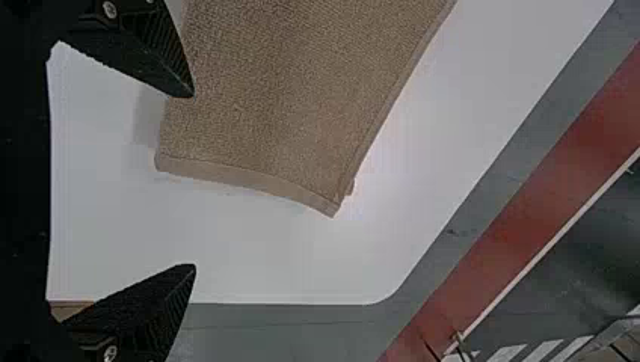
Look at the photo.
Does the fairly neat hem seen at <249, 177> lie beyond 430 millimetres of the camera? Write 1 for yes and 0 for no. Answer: 0
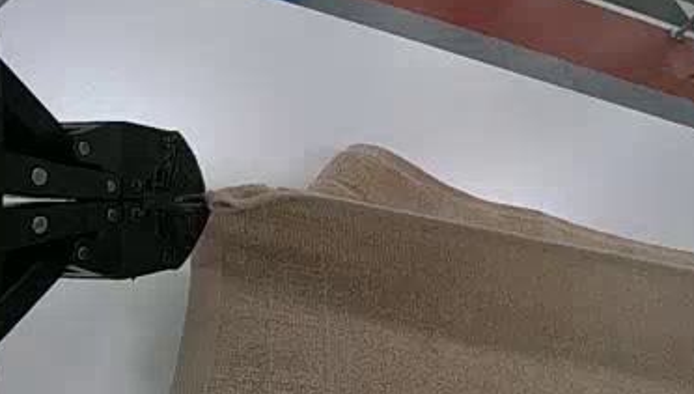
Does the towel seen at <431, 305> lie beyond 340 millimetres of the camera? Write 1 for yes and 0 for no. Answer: 0
